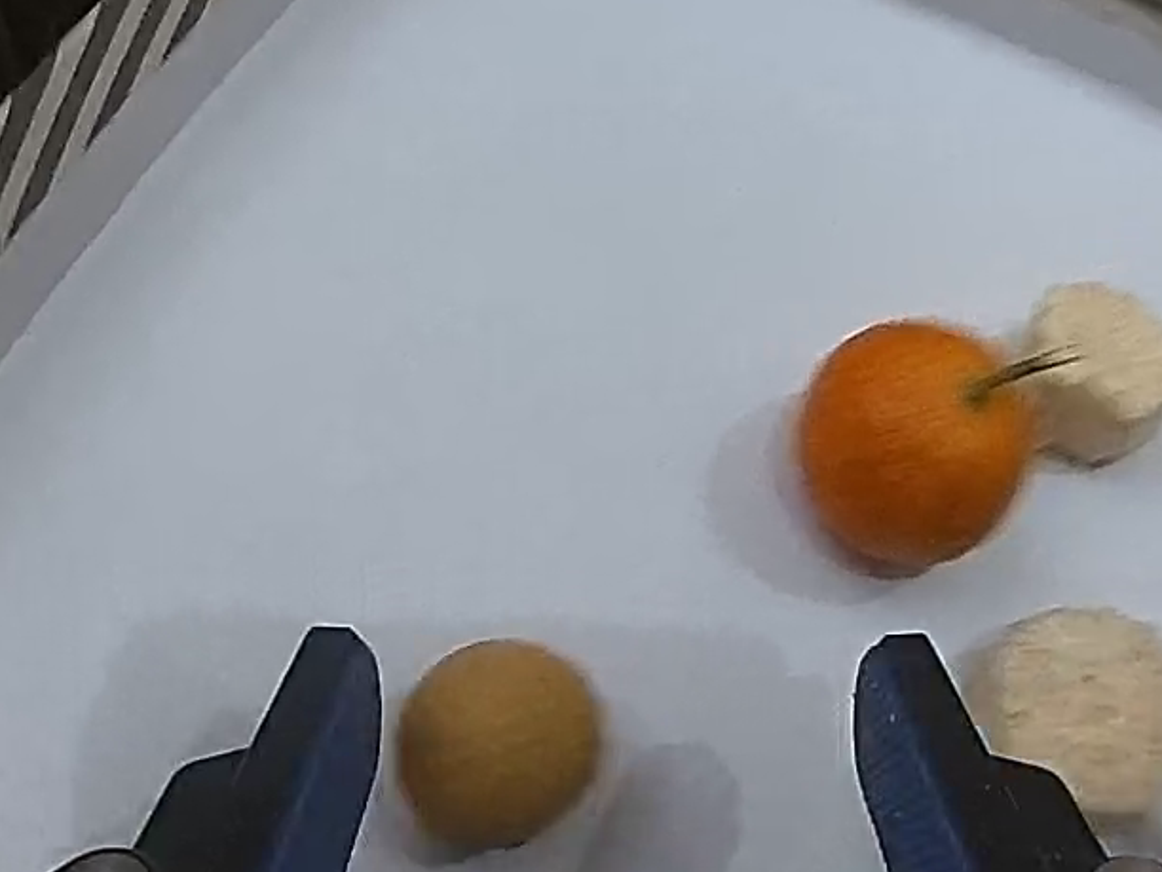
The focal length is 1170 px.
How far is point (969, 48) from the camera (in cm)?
22.1
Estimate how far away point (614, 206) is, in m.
0.19
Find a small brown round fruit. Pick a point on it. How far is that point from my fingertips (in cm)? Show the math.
Where the fingertips would meet: pixel (608, 691), depth ≈ 13.1 cm
Small brown round fruit: pixel (494, 736), depth ≈ 12.3 cm
Ahead = object depth - fingertip depth = 12.3 - 13.1 = -0.8 cm
Right of the fingertips ≈ -1.2 cm
Down from the fingertips ≈ 0.3 cm
Straight-line distance = √(ahead² + right² + down²) = √((-0.8)² + (-1.2)² + 0.3²) = 1.5 cm
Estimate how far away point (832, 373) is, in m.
0.15
